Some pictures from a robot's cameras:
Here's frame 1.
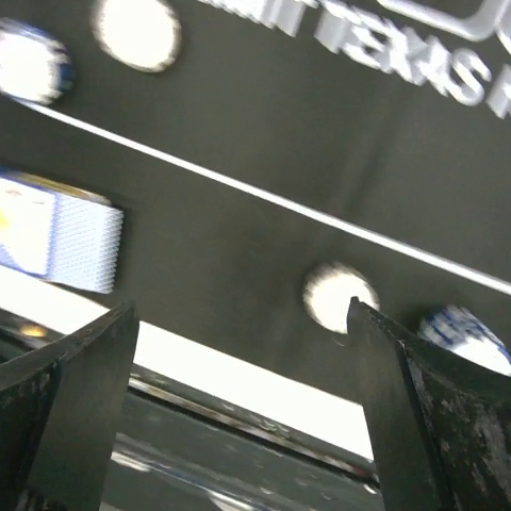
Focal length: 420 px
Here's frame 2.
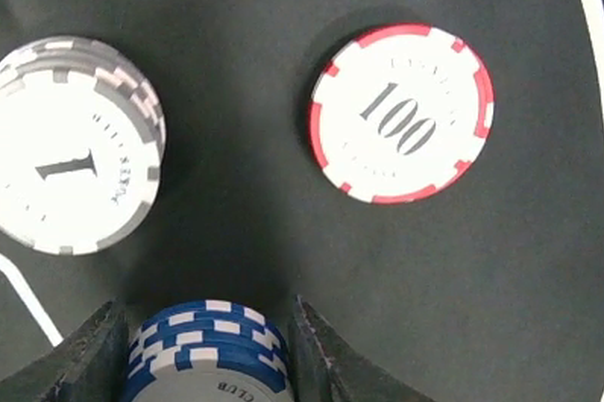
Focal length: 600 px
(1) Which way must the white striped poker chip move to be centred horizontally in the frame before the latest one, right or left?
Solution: Right.
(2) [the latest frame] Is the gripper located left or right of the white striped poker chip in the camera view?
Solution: Left.
